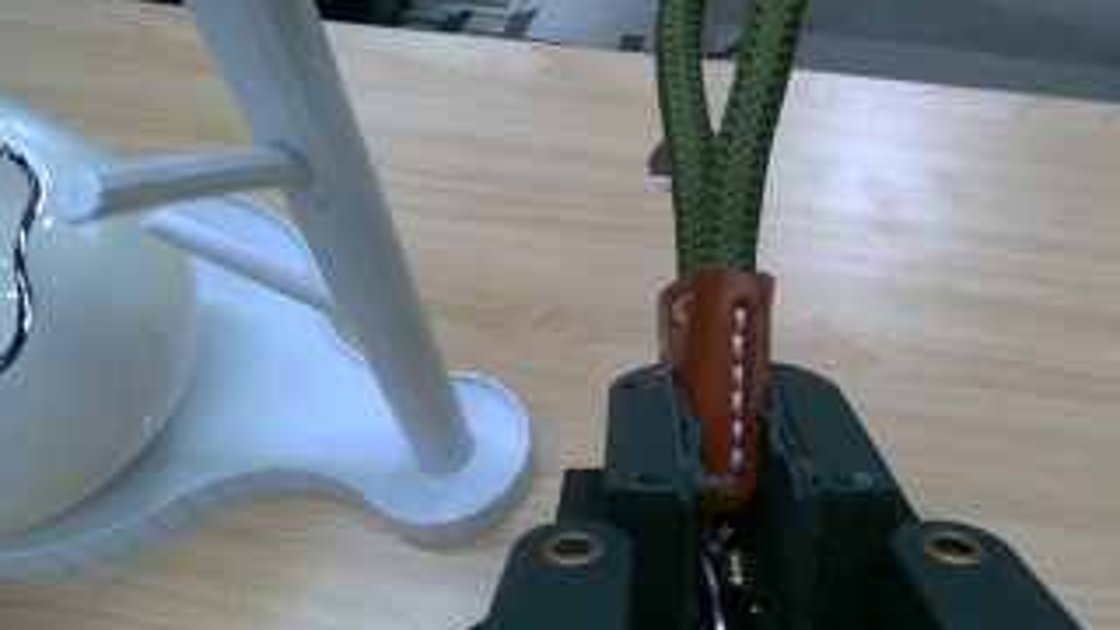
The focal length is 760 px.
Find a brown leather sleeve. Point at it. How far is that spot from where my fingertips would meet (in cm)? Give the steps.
Where the fingertips would meet: at (715, 446), depth ≈ 11.2 cm
Brown leather sleeve: at (722, 362), depth ≈ 9.6 cm
Forward = object depth - fingertip depth = 9.6 - 11.2 = -1.6 cm
Right of the fingertips ≈ 0.0 cm
Down from the fingertips ≈ -1.2 cm
Straight-line distance = √(forward² + right² + down²) = √((-1.6)² + 0.0² + (-1.2)²) = 2.0 cm
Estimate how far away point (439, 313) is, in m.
0.302
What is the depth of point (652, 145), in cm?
36.1
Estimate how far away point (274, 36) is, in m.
0.129
